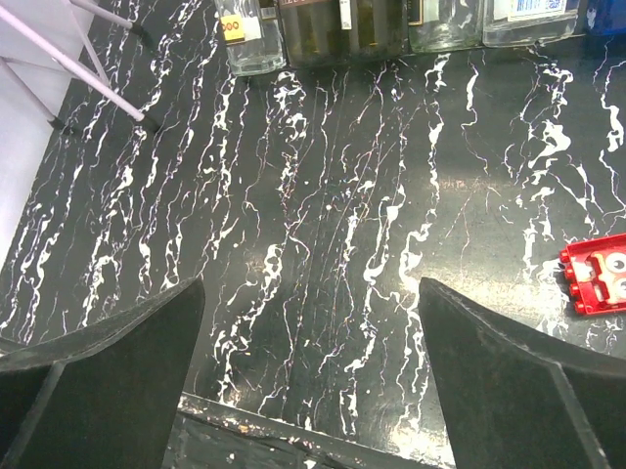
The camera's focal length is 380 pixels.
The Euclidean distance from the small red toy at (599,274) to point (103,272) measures 633 mm.
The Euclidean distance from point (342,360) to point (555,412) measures 372 mm.
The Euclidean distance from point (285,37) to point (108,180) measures 377 mm.
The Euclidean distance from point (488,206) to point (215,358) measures 368 mm.
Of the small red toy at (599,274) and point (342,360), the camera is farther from point (342,360).
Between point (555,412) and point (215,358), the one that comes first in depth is point (555,412).
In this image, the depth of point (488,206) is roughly 413 mm.
